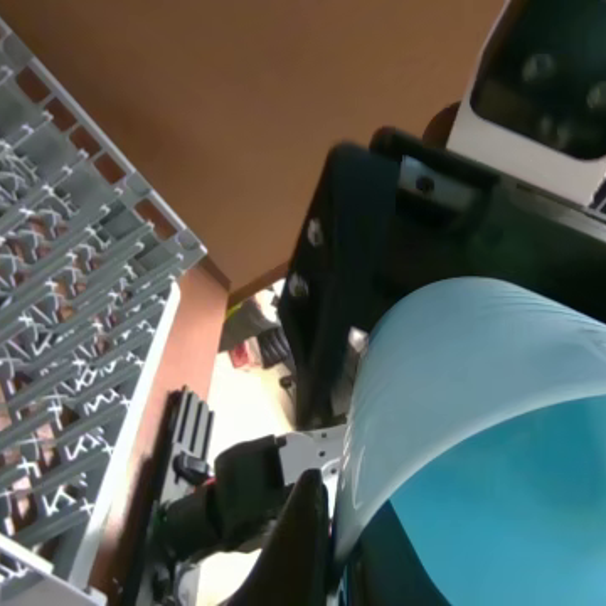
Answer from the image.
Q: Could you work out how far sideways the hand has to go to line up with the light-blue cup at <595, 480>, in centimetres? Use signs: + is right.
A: +5.9
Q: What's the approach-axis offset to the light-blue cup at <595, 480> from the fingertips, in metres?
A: 0.024
